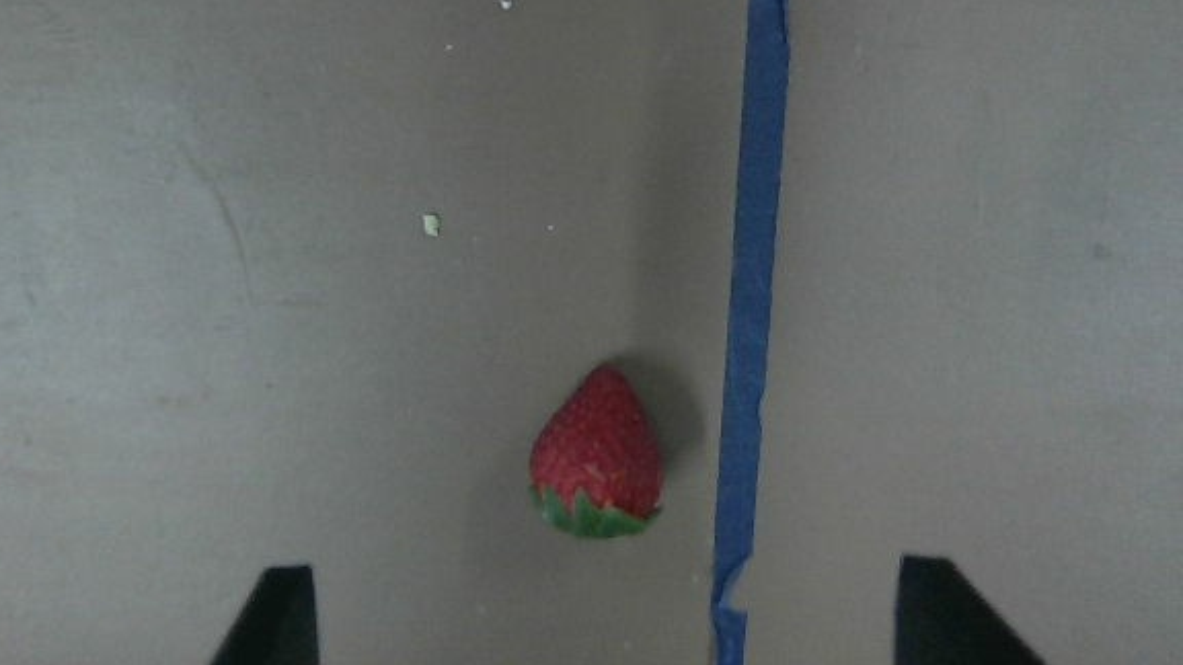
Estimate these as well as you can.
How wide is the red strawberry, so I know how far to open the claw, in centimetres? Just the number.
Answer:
2.8
